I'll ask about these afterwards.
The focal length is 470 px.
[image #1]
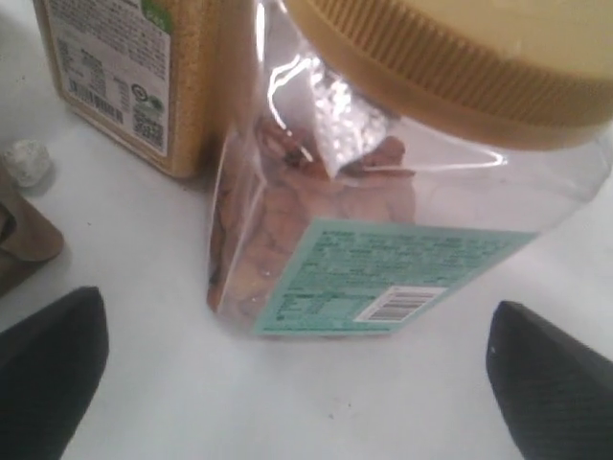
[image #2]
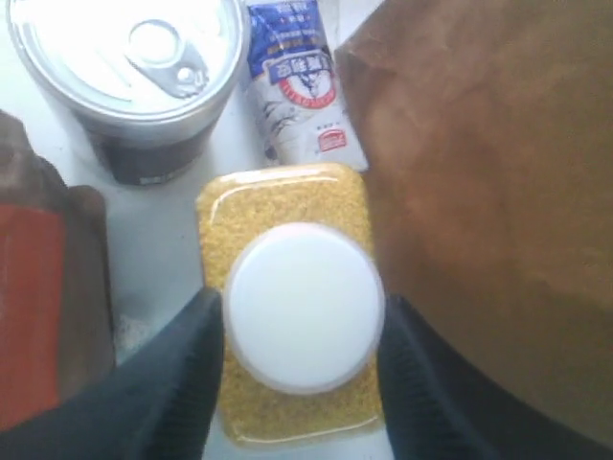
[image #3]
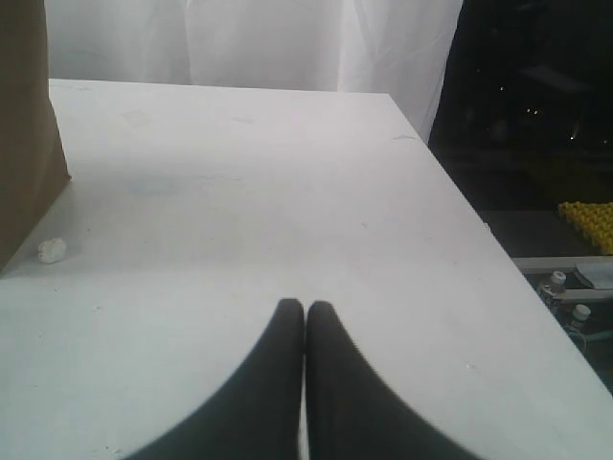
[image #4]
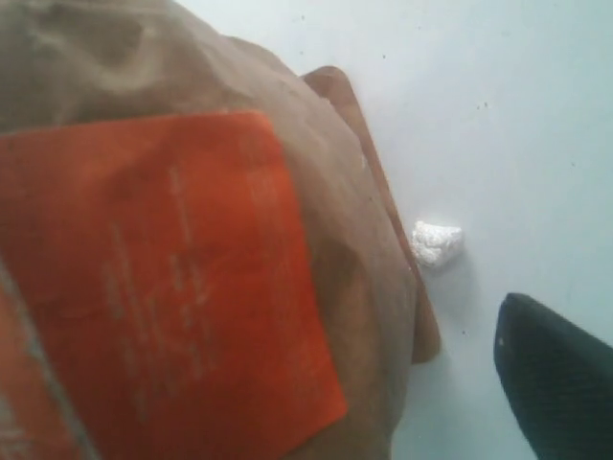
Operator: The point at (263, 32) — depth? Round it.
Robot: Approx. 8 in.
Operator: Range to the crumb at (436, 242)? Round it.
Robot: Approx. 7 in.
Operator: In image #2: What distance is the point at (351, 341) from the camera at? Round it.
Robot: Approx. 4 in.
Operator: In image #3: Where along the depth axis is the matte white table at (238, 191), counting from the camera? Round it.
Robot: Approx. 19 in.
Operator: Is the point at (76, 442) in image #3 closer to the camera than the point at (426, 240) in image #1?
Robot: No.
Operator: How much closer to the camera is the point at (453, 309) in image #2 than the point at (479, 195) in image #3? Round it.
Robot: 64 in.
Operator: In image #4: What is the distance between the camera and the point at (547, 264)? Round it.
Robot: Approx. 7 in.
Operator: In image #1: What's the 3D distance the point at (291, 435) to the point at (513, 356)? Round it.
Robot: Approx. 4 in.
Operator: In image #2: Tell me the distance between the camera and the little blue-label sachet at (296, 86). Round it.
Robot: Approx. 10 in.
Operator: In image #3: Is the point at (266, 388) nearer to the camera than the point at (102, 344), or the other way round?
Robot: The point at (266, 388).
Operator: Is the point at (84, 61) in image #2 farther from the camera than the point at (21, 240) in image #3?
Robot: No.
